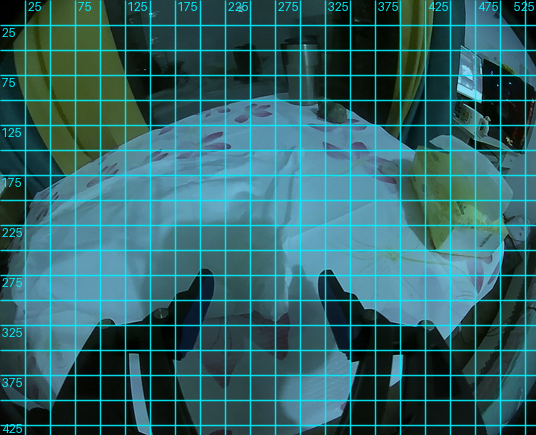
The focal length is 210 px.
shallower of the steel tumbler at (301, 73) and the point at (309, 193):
point at (309, 193)
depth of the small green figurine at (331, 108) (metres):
0.315
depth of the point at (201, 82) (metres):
0.592
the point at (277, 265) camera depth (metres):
0.136
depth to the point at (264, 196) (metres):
0.214
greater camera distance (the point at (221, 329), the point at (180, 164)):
point at (180, 164)
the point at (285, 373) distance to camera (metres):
0.109
